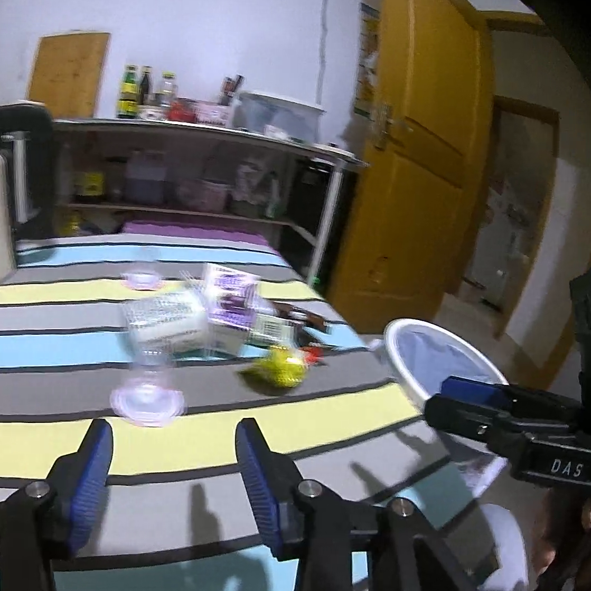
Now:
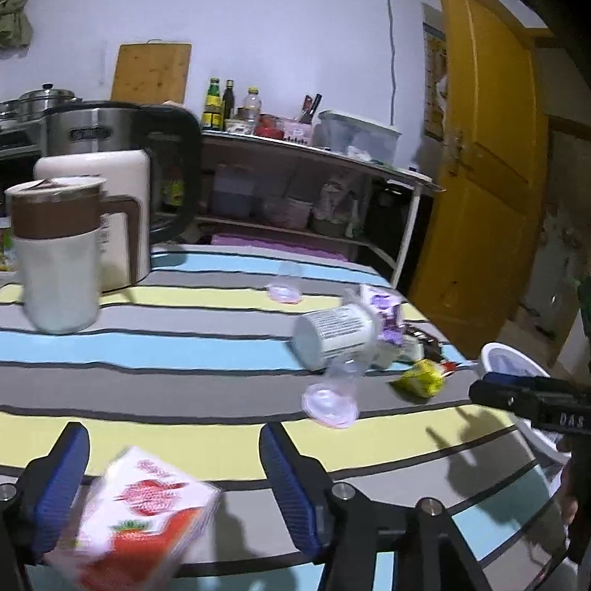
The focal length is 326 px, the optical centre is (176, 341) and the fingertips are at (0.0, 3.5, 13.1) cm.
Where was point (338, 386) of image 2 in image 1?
[166, 378]
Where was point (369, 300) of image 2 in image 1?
[214, 281]
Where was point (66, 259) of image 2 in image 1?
out of view
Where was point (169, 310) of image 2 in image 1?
[18, 308]
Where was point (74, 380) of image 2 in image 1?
out of view
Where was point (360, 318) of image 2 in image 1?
[191, 303]
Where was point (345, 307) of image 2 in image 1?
[176, 292]
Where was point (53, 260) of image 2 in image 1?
out of view
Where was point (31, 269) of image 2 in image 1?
out of view
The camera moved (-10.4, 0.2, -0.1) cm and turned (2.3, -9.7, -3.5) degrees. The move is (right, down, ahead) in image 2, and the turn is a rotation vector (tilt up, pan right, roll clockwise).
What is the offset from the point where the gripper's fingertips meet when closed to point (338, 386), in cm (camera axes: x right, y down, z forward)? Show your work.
In image 1: (166, 378)
Lens distortion: too large to triangulate
Depth: about 24.3 cm
Right of the camera: about 13.3 cm
Down from the camera: about 3.7 cm
From the fingertips = (right, down, depth) - fingertips = (13.3, 3.7, 24.3) - (0.0, 3.5, 13.1) = (13.3, 0.2, 11.2) cm
Is that point where the fingertips would close? no
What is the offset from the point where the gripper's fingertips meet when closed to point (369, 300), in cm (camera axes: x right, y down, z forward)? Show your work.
In image 1: (214, 281)
Lens distortion: too large to triangulate
Depth: about 27.5 cm
Right of the camera: about 18.8 cm
Down from the camera: about -4.0 cm
From the fingertips = (right, down, depth) - fingertips = (18.8, -4.0, 27.5) - (0.0, 3.5, 13.1) = (18.8, -7.5, 14.4) cm
Is that point where the fingertips would close? no
